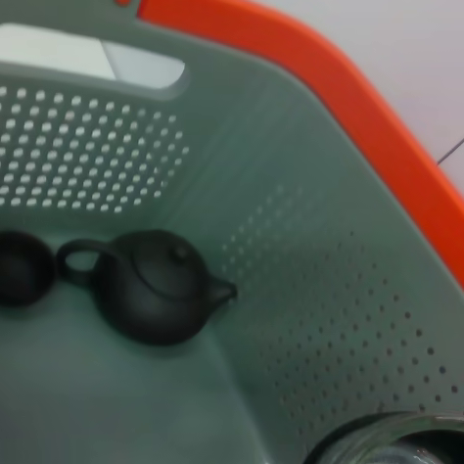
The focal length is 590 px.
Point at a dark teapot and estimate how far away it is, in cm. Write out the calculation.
Position in the image: (154, 288)
Edge pixels: (106, 317), (180, 237)
Size in the image = sqrt((180 - 106)**2 + (317 - 237)**2) = 109 px
Physical size ~ 7.0 cm
Depth = focal length * physical size / size in the image = 590 * 7.0 / 109 = 37.9 cm
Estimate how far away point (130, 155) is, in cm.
36.3
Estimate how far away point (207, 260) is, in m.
0.408
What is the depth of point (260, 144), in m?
0.355
